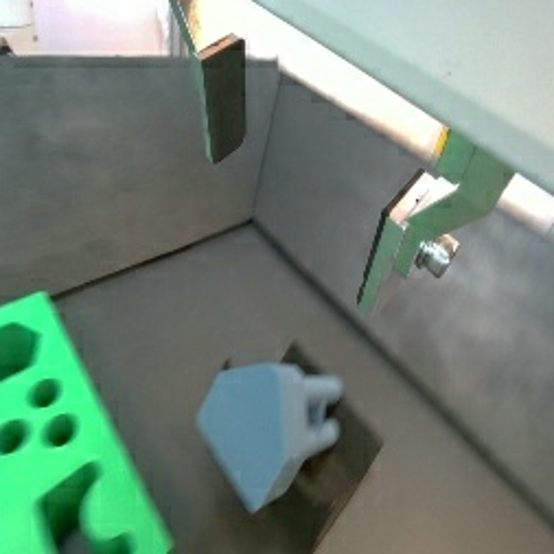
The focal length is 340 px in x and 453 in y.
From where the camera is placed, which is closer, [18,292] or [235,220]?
[18,292]

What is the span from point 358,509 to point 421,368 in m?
0.167

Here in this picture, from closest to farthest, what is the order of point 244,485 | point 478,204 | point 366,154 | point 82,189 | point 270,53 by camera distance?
1. point 478,204
2. point 244,485
3. point 82,189
4. point 366,154
5. point 270,53

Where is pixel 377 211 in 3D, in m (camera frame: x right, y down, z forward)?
(0.144, -0.071, 0.496)

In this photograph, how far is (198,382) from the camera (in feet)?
1.188

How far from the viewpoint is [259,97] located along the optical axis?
23.36 inches

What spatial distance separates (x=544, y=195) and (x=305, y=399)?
444 millimetres

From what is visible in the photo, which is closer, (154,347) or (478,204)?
(478,204)

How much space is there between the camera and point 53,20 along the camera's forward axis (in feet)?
2.528

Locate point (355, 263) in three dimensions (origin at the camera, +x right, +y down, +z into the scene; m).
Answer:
(0.111, -0.014, 0.486)

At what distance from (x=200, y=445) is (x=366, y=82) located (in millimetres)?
542

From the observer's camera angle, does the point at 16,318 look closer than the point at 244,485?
No

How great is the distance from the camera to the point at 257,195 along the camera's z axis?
0.579 meters

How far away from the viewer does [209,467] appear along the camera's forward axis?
0.309 m

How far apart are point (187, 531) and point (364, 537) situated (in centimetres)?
15.3

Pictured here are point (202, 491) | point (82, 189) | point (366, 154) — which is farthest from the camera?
point (366, 154)

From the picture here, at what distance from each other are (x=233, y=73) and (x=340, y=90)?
550 mm

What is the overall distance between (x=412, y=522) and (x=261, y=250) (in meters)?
0.334

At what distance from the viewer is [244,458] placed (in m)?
0.213

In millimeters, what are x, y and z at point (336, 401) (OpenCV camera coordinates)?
(58, 93, 340)

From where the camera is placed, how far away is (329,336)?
452mm

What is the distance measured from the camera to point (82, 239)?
40.3 cm

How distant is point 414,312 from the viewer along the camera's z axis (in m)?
0.442
